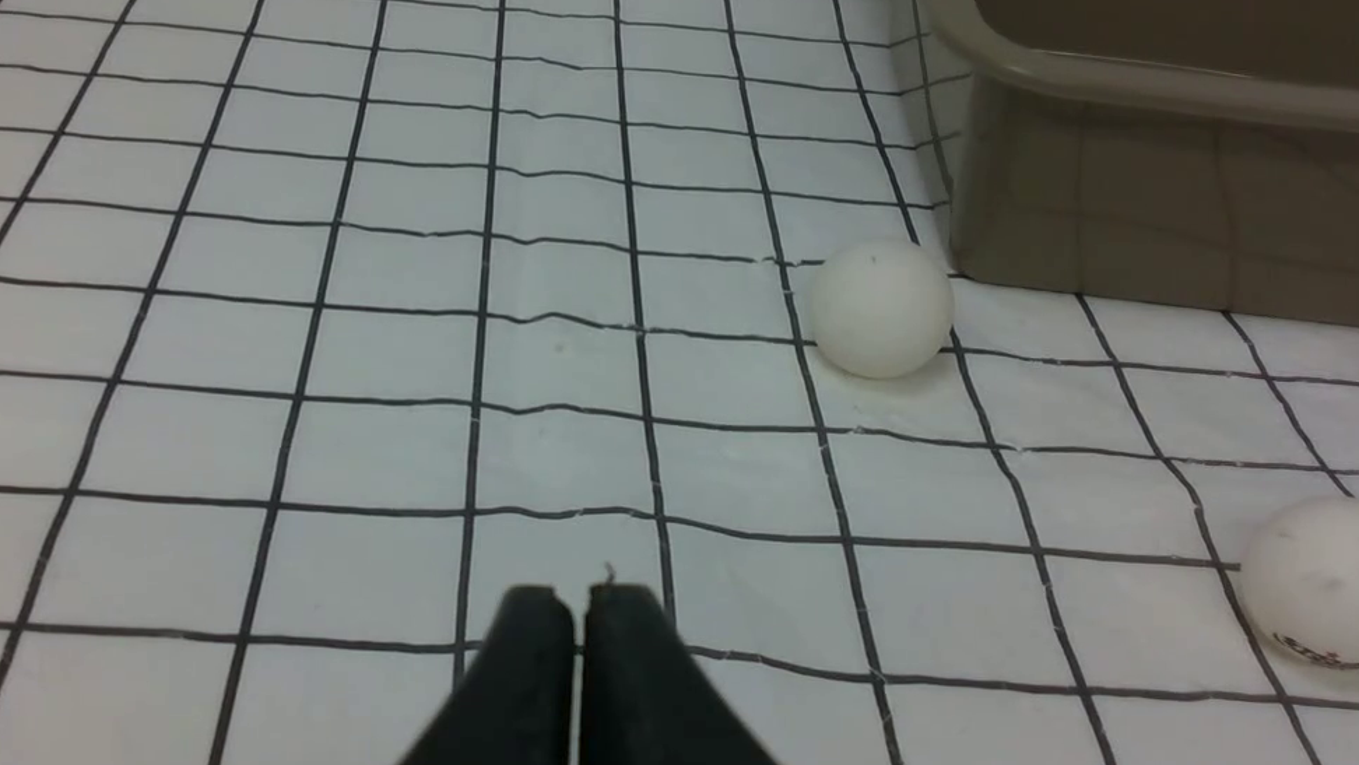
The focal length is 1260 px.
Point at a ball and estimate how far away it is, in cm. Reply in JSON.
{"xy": [1341, 565], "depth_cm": 28.0}
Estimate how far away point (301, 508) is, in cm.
30.6
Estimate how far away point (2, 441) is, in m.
0.312
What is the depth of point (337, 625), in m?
0.281
